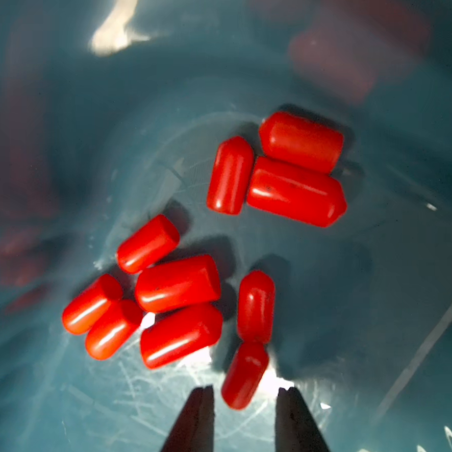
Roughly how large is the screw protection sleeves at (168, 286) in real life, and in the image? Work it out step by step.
True span: about 2.3 cm
Edge pixels: (135, 293), (218, 276)
Apparent span = sqrt((218 - 135)^2 + (293 - 276)^2) = 85 px
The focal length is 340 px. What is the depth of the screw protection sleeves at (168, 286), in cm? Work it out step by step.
Distance from the camera = focal length * true span / apparent span = 340 * 2.3 / 85 = 9.2 cm
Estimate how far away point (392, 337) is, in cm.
9.7
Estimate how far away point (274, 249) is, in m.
0.096
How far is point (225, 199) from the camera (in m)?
0.088
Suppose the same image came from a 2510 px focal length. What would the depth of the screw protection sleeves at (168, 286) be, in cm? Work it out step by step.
Distance from the camera = focal length * true span / apparent span = 2510 * 2.3 / 85 = 67.9 cm
